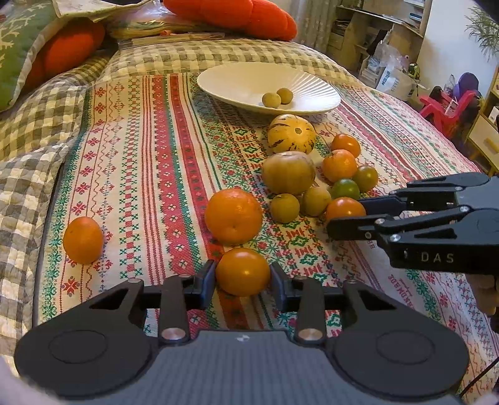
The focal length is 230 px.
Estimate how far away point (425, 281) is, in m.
0.163
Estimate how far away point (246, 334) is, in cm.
6.1
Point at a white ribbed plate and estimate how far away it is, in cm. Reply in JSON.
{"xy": [239, 85], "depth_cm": 33.6}
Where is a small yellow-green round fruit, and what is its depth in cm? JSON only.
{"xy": [284, 206], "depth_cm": 18.7}
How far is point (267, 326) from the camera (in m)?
0.143
